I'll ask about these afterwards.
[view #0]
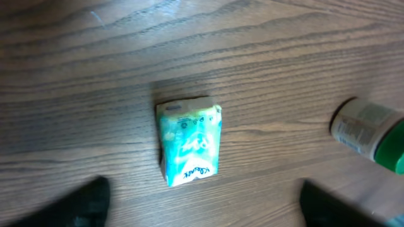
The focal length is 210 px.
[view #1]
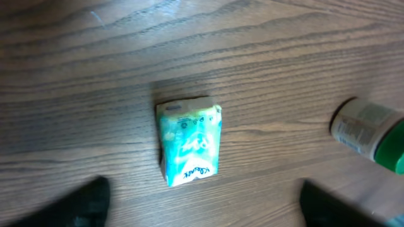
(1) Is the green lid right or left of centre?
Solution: right
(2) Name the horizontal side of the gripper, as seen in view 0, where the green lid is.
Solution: right
